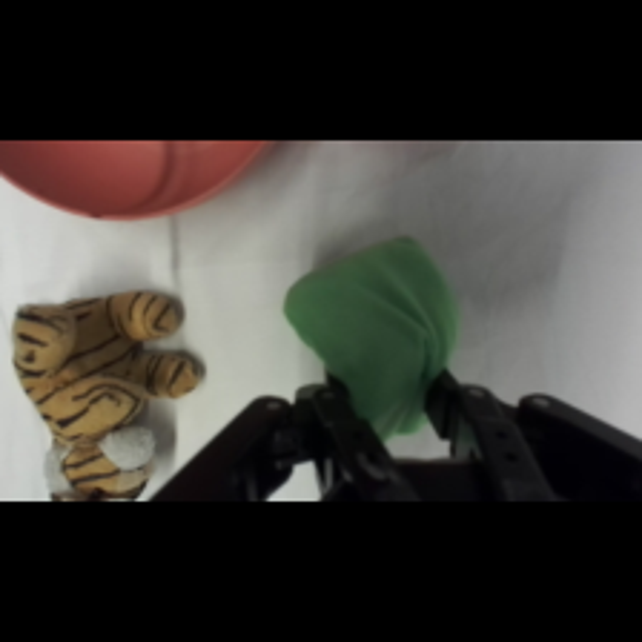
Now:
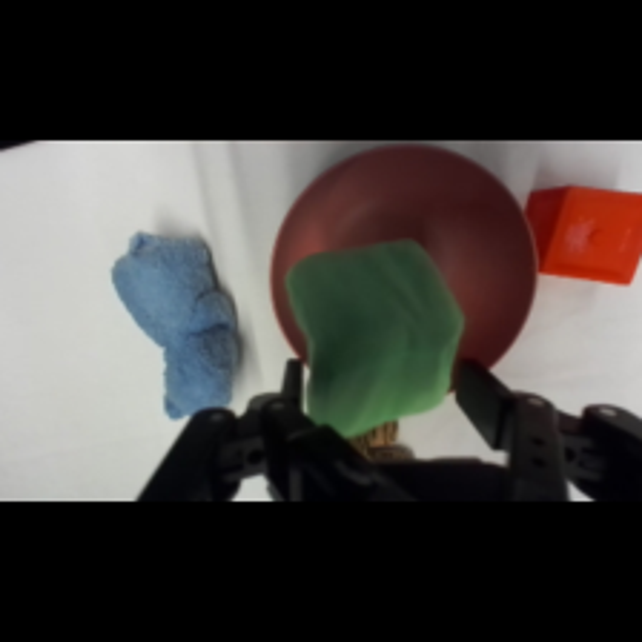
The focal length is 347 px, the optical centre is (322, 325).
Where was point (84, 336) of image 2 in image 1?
out of view
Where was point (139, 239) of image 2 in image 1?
out of view
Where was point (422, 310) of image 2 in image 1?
moved
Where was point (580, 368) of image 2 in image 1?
[434, 248]
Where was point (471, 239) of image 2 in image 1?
out of view
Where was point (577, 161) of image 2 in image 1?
out of view
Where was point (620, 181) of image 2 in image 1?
out of view
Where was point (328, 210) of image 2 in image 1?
out of view
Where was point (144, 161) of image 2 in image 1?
out of view
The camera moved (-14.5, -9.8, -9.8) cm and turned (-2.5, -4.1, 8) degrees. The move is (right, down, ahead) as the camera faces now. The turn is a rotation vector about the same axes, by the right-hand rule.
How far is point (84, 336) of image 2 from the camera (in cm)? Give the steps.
Same point in image 1: out of view, so can't triangulate
Depth by eye ≈ 34.8 cm
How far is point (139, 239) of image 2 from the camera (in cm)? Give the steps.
Same point in image 1: out of view, so can't triangulate
Depth by eye ≈ 27.3 cm
